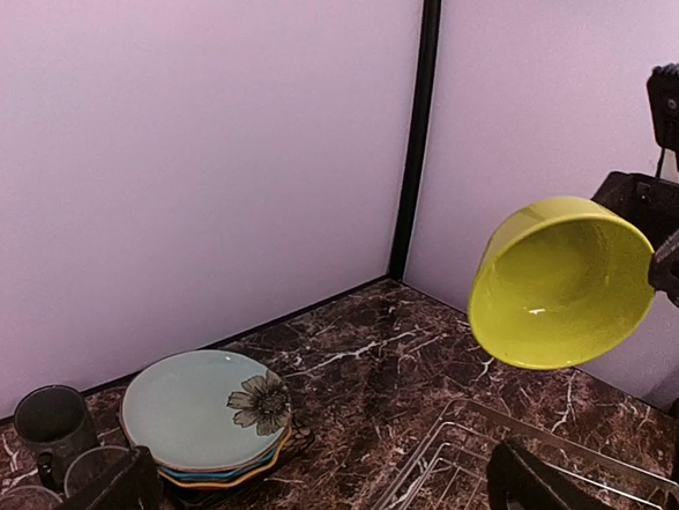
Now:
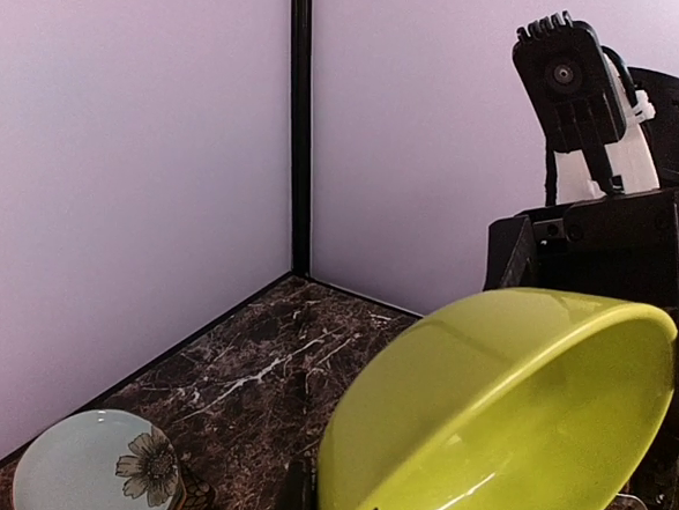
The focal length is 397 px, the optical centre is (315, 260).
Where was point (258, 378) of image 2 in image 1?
[355, 355]
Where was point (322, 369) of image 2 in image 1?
[413, 356]
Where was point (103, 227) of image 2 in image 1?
[244, 195]
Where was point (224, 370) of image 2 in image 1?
[325, 343]
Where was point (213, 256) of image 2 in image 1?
[327, 244]
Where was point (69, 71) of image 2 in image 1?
[241, 56]
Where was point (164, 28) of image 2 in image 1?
[319, 37]
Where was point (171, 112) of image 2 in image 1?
[316, 110]
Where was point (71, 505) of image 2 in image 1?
[179, 425]
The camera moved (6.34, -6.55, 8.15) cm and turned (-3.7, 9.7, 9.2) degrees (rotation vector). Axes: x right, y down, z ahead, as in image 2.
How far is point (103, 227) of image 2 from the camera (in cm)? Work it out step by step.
Match in image 1: (244, 195)
Lens distortion: too large to triangulate
Depth ≈ 49.0 cm
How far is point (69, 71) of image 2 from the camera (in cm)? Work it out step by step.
Match in image 1: (241, 56)
Lens distortion: too large to triangulate
Depth ≈ 38.1 cm
